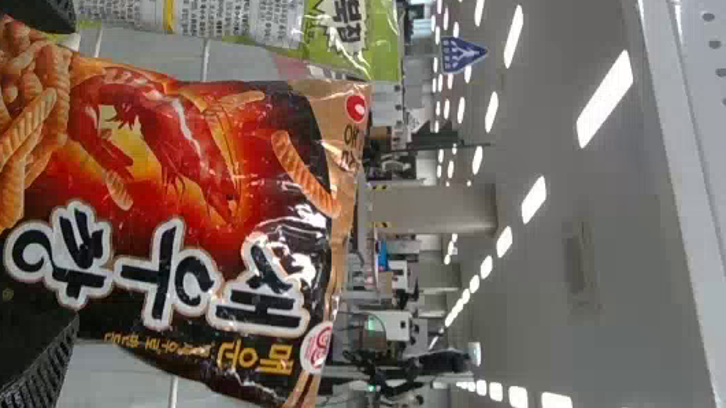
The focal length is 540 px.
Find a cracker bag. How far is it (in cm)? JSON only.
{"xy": [167, 207], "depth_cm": 24.3}
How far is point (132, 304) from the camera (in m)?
0.23
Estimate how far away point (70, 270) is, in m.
0.23
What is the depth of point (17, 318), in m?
0.23
